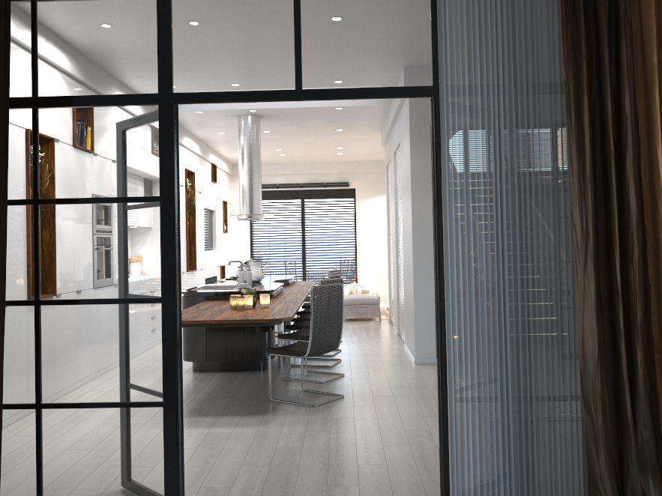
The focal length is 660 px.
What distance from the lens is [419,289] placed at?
751 cm

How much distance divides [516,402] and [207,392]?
3837 millimetres

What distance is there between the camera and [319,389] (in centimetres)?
631

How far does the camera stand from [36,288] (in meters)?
3.37

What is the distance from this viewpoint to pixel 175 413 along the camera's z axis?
3.35 m

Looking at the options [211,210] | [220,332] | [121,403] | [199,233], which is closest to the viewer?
[121,403]

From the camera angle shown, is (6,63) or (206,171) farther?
(206,171)

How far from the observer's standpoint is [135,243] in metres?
3.36

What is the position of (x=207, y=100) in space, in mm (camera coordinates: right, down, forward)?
(-627, -746, 3341)

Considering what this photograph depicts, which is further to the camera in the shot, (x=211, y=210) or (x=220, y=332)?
(x=211, y=210)

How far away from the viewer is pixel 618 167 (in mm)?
3014

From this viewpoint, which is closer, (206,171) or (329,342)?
(329,342)

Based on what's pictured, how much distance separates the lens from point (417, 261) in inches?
295

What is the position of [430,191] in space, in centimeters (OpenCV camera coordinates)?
(112, -64, 750)

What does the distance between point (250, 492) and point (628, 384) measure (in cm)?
206

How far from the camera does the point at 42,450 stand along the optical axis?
3377 millimetres

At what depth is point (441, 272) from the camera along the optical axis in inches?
131

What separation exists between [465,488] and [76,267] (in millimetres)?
2170

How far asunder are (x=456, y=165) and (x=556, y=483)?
59.9 inches

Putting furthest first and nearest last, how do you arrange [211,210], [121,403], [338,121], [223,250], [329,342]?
[223,250]
[211,210]
[338,121]
[329,342]
[121,403]

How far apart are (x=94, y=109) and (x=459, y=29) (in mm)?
1851

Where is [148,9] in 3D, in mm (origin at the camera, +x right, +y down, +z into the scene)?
(-935, -1221, 3356)

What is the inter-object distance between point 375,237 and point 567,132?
1296 centimetres
